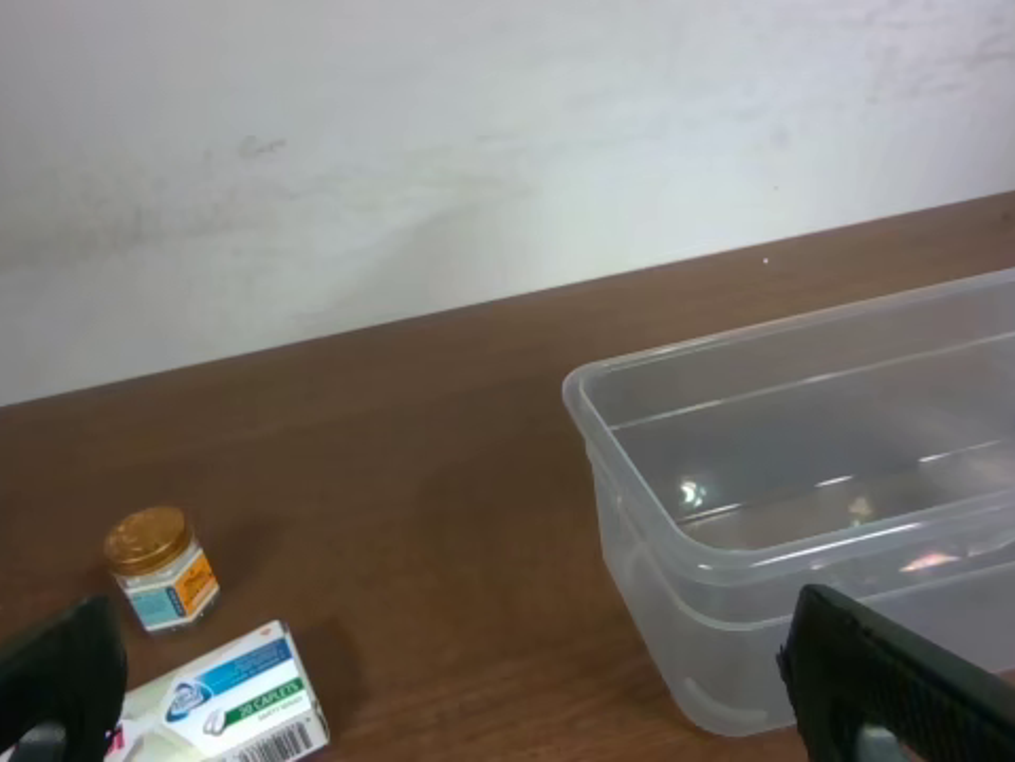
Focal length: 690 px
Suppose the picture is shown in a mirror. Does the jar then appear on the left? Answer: no
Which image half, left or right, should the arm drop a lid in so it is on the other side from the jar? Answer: right
